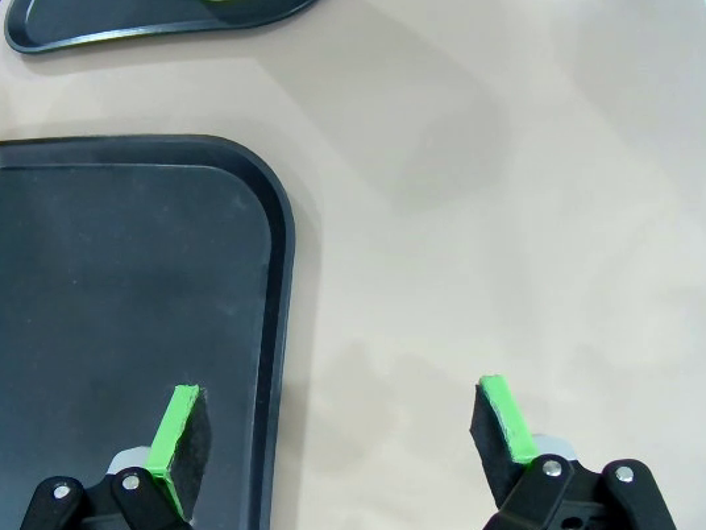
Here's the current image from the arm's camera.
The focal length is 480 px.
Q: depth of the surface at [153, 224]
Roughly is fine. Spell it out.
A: twenty-five centimetres
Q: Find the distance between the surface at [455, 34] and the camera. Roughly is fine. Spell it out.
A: twenty-seven centimetres
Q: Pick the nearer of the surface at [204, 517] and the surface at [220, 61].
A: the surface at [204, 517]
